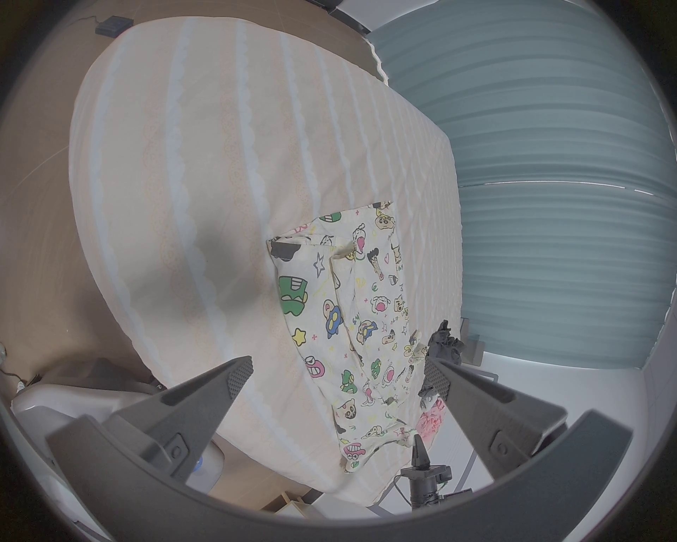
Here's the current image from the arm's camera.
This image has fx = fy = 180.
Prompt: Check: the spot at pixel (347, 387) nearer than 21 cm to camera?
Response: No

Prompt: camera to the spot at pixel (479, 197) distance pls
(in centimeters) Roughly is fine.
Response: Roughly 113 cm

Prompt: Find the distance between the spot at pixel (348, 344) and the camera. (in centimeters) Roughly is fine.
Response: Roughly 28 cm

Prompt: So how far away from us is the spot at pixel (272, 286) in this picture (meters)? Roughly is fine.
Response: Roughly 0.20 m

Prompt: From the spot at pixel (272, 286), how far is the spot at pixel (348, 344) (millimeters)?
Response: Roughly 163 mm

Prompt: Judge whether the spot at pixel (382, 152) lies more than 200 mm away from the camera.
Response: Yes

